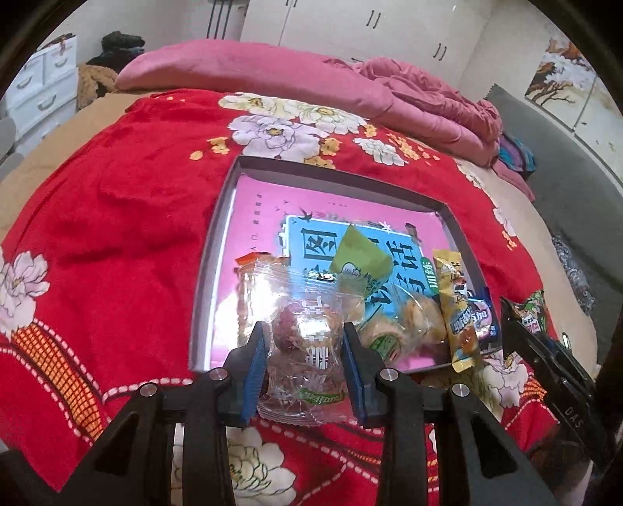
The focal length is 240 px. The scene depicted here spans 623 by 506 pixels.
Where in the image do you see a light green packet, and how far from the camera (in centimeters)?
(359,260), 16.4 centimeters

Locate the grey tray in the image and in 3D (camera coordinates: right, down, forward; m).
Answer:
(212, 241), at (-0.077, -0.020, 0.185)

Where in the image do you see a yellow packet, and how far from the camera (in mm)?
[453,295], 185 mm

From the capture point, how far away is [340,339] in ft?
0.34

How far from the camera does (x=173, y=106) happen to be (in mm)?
324

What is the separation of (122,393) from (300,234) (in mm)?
209

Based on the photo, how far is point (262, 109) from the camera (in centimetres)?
38.8

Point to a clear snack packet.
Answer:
(301, 343)

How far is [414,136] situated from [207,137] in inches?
23.81

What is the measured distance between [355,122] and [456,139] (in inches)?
18.55

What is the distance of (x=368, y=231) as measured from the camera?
0.27 meters

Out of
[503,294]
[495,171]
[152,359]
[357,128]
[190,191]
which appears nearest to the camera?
[152,359]

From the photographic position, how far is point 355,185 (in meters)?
0.29

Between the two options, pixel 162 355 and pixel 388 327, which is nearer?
pixel 162 355

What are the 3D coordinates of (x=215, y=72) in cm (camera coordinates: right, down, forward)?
(-21.7, -46.1, 40.1)

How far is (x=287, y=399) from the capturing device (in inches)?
3.93

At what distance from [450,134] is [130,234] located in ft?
2.87

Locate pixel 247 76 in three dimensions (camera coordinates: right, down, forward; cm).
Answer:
(-13.8, -44.6, 41.8)

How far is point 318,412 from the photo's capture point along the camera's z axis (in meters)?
0.10

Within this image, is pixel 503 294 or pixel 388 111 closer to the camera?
pixel 503 294

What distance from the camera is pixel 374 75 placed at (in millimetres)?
691
